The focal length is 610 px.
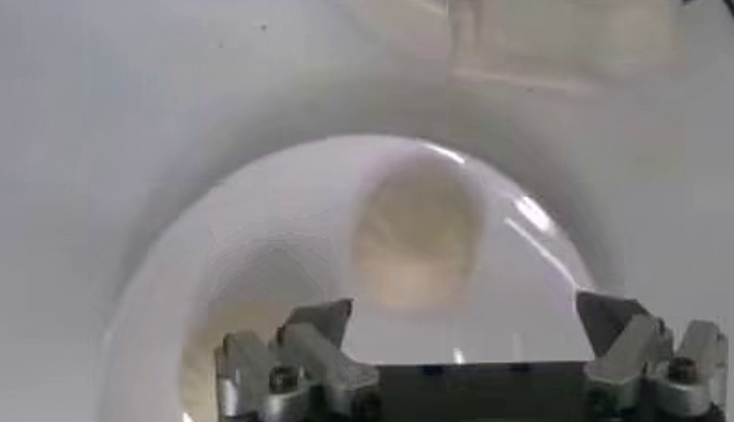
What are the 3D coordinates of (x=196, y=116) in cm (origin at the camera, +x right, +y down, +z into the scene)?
(-10.9, -6.2, 41.4)

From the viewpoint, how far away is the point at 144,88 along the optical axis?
411mm

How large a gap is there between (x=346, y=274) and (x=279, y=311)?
4.8 cm

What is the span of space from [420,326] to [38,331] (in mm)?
234

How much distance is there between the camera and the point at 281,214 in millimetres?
405

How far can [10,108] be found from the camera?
402 mm

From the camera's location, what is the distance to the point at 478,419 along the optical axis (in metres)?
0.14

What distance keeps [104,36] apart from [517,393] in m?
0.36

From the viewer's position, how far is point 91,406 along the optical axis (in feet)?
1.32

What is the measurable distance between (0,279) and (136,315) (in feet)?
0.27

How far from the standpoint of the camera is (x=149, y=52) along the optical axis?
0.41m

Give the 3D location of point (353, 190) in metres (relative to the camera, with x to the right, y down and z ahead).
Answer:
(-0.007, -0.014, 0.410)

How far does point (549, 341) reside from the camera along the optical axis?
16.51 inches

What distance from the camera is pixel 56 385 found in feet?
1.31

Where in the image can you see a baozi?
(417,238)
